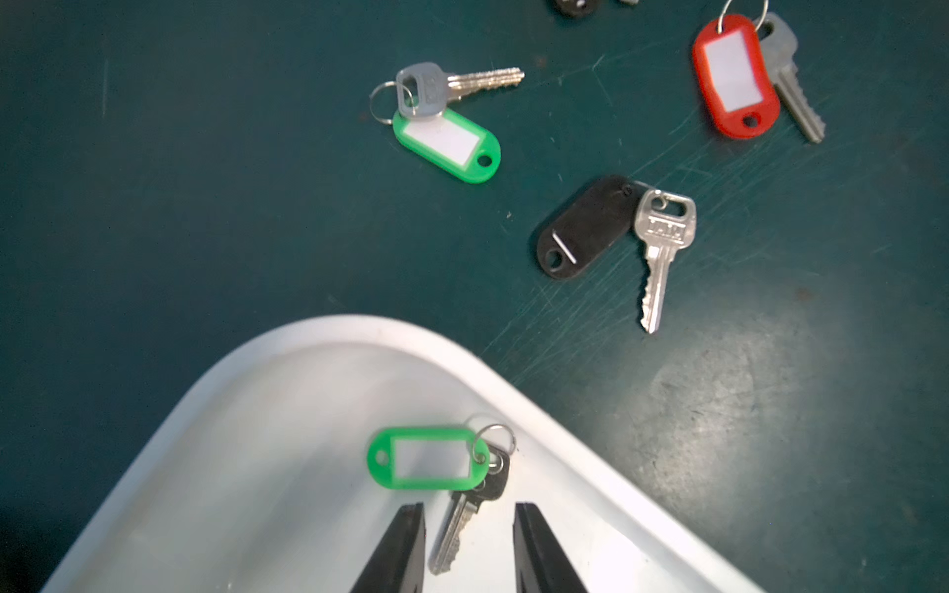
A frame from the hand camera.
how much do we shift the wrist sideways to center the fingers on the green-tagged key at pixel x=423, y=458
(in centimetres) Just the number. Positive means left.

1.7

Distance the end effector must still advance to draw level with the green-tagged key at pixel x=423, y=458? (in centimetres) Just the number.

2.6

